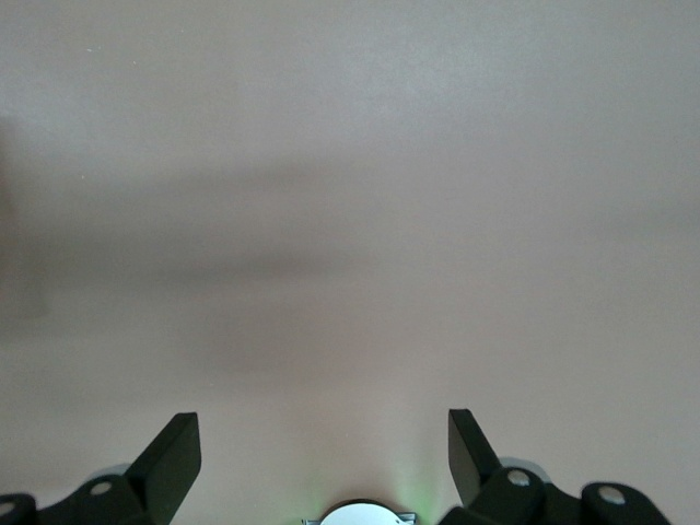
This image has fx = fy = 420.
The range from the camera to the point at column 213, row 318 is 57.3cm.
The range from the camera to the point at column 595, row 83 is 48.3cm.
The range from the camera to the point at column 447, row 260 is 55.2cm.
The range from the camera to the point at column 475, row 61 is 47.4cm.
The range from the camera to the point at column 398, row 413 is 63.1cm.
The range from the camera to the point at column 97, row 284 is 55.3cm.
